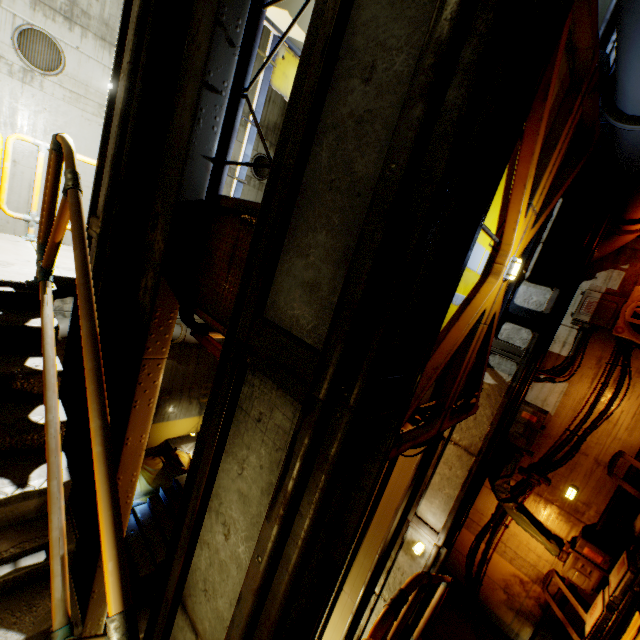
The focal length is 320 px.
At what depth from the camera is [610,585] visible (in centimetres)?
464

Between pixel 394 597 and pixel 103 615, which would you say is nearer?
pixel 394 597

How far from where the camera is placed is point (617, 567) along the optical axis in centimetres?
473

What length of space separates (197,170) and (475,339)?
288 cm

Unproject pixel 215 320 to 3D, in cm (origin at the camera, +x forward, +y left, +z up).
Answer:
(288, 94, 0)

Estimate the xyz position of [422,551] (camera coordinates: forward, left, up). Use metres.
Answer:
(4.84, -1.55, -3.50)

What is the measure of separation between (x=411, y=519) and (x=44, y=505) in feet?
15.5

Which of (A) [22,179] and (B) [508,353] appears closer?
(B) [508,353]

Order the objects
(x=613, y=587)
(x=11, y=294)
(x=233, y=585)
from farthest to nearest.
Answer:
(x=613, y=587)
(x=11, y=294)
(x=233, y=585)

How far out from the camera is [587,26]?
2076 mm

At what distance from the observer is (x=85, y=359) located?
166cm

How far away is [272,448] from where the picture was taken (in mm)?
1335

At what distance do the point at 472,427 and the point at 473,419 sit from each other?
0.11m

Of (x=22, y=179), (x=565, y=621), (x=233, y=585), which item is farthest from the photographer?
(x=22, y=179)

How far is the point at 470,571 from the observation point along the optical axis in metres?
6.73

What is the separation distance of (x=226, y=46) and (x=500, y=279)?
2999 mm

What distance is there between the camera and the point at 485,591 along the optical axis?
21.6 feet

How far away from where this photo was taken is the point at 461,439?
15.3ft

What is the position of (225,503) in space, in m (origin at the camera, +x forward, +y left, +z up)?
(1.53, 0.45, -0.88)

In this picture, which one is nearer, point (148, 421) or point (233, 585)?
point (233, 585)

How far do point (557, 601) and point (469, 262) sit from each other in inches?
275

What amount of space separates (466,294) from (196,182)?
101 inches

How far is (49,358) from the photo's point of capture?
2.43 meters
